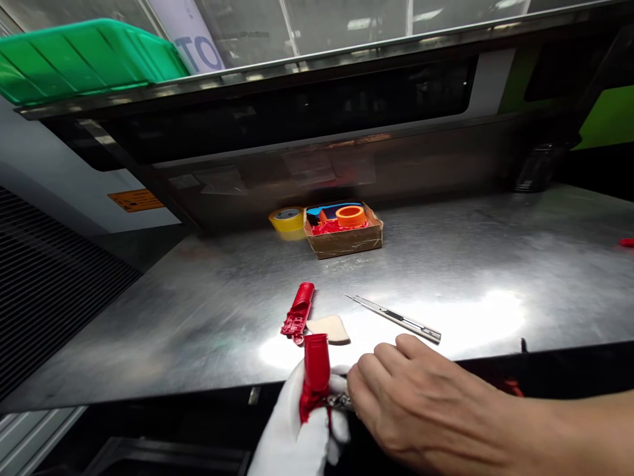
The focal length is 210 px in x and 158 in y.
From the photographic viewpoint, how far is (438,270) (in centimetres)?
35.8

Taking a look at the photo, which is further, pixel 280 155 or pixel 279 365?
pixel 280 155

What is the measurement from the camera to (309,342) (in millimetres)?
224

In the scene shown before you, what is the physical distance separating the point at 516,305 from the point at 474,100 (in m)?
0.599

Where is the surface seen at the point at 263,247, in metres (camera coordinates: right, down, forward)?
(-0.136, 0.033, 0.572)

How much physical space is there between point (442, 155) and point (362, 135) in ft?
0.772

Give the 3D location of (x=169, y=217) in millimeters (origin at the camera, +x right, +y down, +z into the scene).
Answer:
(-467, -87, 741)

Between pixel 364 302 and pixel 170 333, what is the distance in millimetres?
332

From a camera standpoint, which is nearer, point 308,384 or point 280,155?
point 308,384

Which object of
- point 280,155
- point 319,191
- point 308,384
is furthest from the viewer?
point 319,191

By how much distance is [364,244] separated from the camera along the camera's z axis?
44.1 cm

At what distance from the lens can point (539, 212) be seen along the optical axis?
0.443 meters

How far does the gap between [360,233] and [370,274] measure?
0.110m

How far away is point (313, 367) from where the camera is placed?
21.2 centimetres

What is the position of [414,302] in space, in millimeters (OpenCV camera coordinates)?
(152, 135, 311)

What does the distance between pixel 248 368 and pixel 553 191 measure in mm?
907

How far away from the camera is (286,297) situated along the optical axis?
39.4cm

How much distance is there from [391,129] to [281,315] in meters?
0.608

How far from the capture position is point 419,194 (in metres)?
0.618

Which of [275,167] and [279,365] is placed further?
[275,167]

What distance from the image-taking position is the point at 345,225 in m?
0.545

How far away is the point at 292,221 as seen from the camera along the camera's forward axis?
1.986 feet

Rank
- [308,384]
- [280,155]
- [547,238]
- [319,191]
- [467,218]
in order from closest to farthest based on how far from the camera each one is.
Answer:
[308,384] < [547,238] < [467,218] < [280,155] < [319,191]
